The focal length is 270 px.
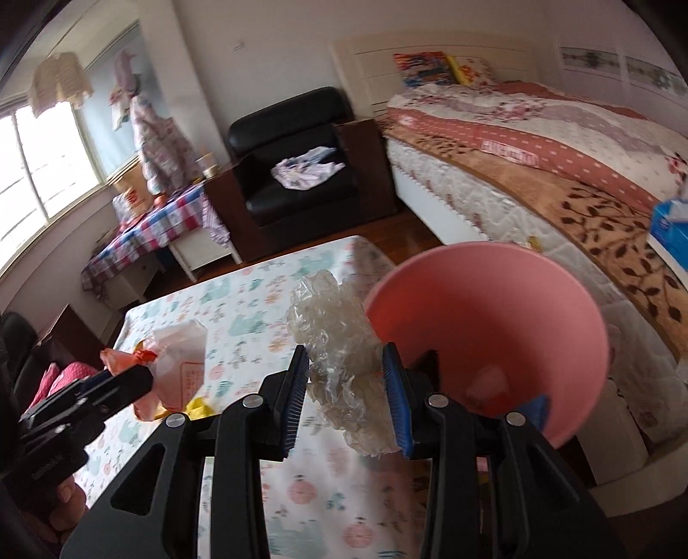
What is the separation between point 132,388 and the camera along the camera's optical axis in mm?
104

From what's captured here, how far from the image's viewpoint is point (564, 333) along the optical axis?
197mm

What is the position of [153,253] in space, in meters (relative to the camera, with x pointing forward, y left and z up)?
(1.738, 1.564, 0.243)

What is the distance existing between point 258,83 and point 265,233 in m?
1.15

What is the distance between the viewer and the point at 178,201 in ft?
3.83

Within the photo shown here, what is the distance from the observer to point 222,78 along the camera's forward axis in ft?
4.28

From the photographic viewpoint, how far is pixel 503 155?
0.47m

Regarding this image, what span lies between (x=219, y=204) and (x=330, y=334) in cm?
132.8

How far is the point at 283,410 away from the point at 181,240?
161.5 cm

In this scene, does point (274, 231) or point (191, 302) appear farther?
point (274, 231)

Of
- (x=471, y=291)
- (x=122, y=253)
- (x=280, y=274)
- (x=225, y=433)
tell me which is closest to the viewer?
(x=225, y=433)

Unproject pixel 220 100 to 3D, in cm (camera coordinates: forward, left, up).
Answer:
(140.0, 89.2, 130.8)

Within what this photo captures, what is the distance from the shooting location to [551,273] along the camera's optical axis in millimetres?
208

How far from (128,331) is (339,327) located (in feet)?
1.76

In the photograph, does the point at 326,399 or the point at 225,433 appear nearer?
the point at 225,433

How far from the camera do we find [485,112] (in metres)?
0.62

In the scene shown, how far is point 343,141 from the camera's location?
3.662ft
